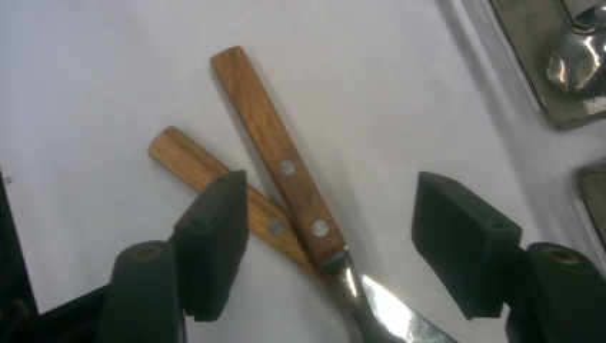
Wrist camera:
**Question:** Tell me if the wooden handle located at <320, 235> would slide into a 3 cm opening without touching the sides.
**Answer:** yes

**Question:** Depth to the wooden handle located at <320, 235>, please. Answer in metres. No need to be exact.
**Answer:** 0.12 m

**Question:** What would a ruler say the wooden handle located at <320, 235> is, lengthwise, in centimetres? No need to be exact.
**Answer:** 10 cm

